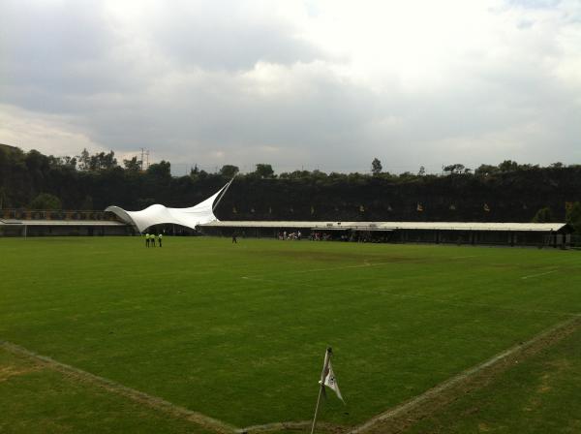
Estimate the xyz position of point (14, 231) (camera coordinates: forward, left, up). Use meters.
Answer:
(73.50, 41.07, -2.09)

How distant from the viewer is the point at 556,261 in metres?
34.0

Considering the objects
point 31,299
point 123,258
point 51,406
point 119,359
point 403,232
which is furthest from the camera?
point 403,232

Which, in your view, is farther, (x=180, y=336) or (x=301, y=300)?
(x=301, y=300)

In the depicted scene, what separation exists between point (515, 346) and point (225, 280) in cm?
1179

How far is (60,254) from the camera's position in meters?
33.7

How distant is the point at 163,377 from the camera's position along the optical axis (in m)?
7.58

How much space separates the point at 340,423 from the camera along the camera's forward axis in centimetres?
611

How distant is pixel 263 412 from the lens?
20.8 feet

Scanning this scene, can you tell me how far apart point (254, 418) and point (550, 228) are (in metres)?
58.3

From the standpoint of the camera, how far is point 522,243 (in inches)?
2346

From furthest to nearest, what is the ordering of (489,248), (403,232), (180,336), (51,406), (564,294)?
(403,232) > (489,248) > (564,294) > (180,336) > (51,406)

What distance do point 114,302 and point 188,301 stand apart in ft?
6.68

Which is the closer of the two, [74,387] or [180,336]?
[74,387]

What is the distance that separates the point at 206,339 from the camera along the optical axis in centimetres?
998

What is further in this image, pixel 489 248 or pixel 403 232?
pixel 403 232

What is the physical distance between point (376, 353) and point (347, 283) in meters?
10.0

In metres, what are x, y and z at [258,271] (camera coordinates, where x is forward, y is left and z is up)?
(22.91, 1.50, -2.53)

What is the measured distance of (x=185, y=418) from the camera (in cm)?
612

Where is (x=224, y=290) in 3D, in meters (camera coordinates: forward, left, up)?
(16.78, 2.25, -2.48)

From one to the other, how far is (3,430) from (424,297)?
12792 mm

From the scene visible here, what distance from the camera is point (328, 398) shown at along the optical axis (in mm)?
6934

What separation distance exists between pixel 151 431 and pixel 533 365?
6.57 m
